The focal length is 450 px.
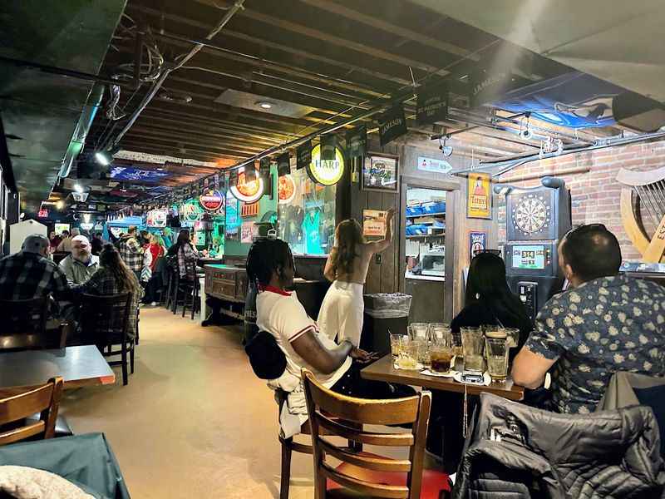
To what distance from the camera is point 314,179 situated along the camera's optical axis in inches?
237

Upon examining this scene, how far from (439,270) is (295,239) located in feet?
10.5

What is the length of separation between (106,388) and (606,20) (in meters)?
5.09

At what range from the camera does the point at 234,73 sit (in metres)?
4.26

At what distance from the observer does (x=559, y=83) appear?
3389 millimetres

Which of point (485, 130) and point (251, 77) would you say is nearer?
point (251, 77)

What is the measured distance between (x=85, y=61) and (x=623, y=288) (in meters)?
3.39

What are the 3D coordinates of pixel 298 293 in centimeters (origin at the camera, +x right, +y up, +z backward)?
(-46, -60, -612)

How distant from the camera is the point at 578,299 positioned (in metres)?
1.90

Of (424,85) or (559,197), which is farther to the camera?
(559,197)

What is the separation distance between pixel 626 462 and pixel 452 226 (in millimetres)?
6041

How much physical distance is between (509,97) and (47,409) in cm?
366

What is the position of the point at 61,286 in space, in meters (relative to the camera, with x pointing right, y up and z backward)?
(-2.86, -0.39, -4.78)

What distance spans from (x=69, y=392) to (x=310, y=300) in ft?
9.79

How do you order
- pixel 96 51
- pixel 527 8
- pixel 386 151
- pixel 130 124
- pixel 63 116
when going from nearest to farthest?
pixel 527 8, pixel 96 51, pixel 63 116, pixel 130 124, pixel 386 151

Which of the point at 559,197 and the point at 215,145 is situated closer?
the point at 559,197

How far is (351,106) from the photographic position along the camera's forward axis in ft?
17.0

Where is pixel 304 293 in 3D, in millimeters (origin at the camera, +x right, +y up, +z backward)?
(-382, -610, -6199)

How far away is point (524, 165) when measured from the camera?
23.8 feet

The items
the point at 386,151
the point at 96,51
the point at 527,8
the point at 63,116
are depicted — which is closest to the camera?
the point at 527,8

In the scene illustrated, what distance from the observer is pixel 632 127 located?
3742 mm

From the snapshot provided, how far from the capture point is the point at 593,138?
6.29 m

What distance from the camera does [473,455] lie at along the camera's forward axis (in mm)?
1248
